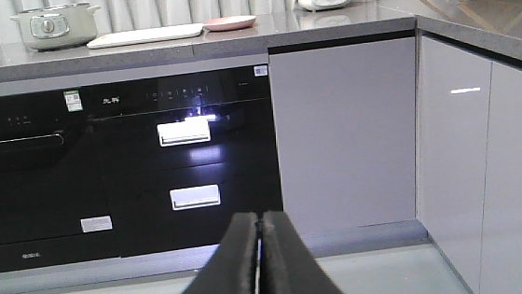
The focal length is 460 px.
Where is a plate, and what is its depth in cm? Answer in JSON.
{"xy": [220, 24], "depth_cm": 156.5}
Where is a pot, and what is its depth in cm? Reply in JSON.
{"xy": [57, 26], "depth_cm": 154.5}
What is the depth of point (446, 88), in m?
1.27
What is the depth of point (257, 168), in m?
1.57
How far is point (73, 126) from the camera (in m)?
1.47
